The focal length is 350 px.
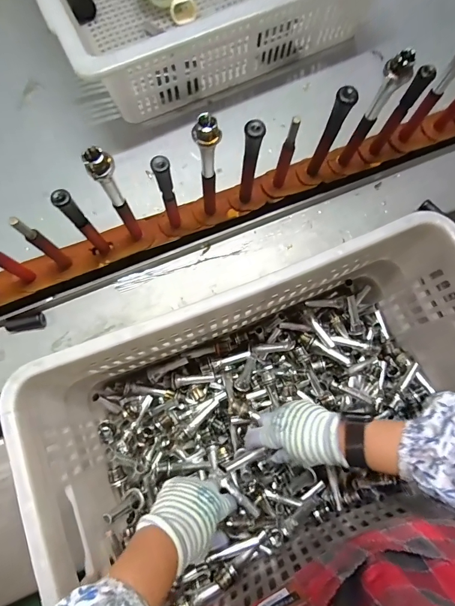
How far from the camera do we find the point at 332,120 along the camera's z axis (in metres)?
0.42

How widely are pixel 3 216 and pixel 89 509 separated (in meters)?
0.62

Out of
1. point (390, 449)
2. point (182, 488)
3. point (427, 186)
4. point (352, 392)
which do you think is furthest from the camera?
point (427, 186)

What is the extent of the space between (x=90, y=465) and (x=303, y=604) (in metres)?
0.33

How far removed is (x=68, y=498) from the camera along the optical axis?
39.2 centimetres

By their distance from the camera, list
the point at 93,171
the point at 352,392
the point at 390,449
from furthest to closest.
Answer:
the point at 352,392 → the point at 390,449 → the point at 93,171

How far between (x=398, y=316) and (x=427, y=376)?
0.331ft

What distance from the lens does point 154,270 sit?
49.9 centimetres

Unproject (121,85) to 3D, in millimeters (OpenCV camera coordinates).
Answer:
(-148, -303, 493)

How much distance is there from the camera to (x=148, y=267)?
0.50 meters

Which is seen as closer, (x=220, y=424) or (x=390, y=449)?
(x=390, y=449)

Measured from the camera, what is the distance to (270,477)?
536 mm

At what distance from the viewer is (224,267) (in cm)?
50.5

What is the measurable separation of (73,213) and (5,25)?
0.57 metres

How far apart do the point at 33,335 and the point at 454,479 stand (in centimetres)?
51.7

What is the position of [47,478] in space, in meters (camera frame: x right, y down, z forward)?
(-0.184, 0.179, 0.362)

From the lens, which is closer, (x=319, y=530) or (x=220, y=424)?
(x=319, y=530)

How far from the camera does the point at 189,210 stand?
1.651ft

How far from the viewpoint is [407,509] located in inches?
17.99

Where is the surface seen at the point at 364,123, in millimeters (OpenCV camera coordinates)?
(174, -228, 450)

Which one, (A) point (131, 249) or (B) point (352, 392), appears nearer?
(A) point (131, 249)

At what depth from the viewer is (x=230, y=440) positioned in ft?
1.90

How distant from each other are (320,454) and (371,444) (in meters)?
0.06
